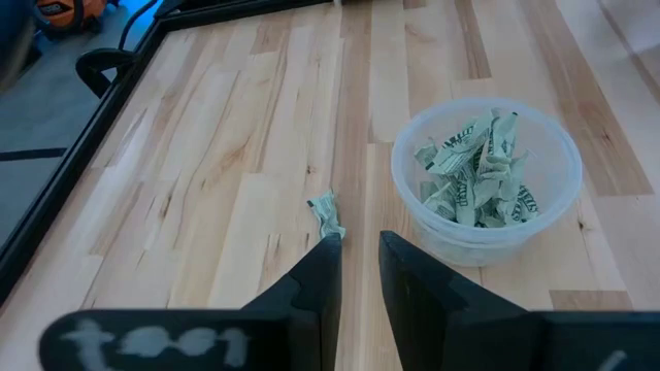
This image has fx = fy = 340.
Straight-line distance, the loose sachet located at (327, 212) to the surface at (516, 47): 28.5 cm.
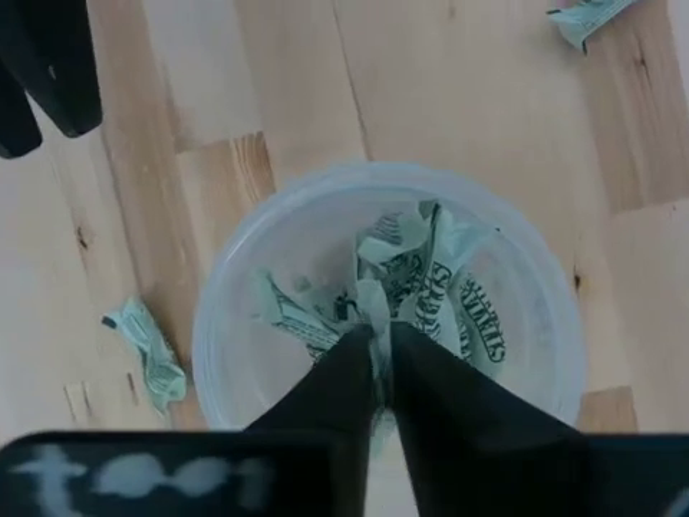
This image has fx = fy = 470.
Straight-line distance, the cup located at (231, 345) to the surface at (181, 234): 10.0 cm.
